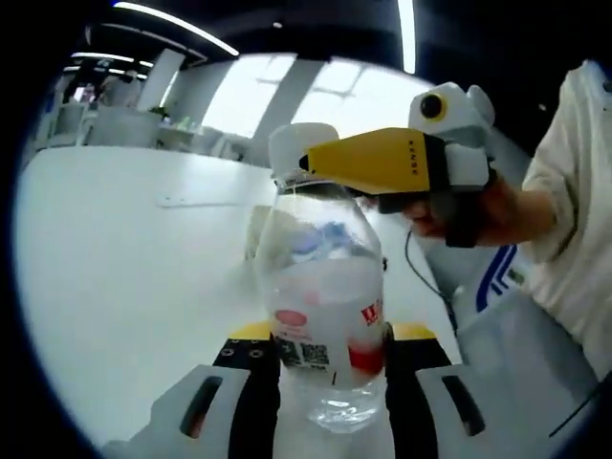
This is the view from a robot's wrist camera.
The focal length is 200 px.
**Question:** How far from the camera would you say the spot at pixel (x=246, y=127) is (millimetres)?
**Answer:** Looks like 2912 mm.

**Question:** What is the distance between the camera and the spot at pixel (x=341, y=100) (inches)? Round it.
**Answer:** It's roughly 94 in from the lens.

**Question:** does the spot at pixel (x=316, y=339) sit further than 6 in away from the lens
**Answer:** no

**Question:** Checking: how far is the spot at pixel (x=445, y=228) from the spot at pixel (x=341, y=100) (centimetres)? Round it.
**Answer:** Roughly 294 cm in a straight line.

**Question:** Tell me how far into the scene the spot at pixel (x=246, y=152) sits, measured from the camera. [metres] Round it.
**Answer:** Roughly 2.96 m from the viewpoint.

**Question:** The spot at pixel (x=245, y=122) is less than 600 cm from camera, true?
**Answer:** yes

